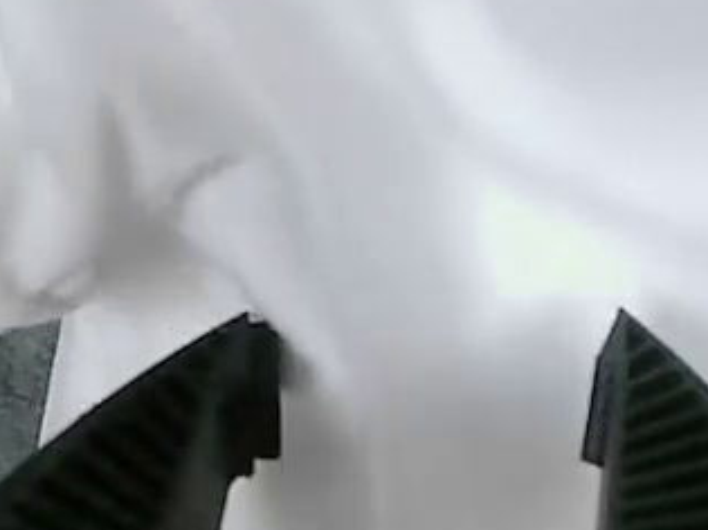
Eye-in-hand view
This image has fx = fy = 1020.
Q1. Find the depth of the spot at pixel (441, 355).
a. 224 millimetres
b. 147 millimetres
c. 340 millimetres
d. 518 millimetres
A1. b

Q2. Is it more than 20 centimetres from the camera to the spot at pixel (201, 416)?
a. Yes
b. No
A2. b

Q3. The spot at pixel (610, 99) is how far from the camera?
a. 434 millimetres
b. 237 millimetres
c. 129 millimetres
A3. c

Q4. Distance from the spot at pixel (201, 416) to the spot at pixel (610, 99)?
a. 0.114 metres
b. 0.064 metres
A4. b

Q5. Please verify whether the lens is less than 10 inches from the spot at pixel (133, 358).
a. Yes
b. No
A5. a

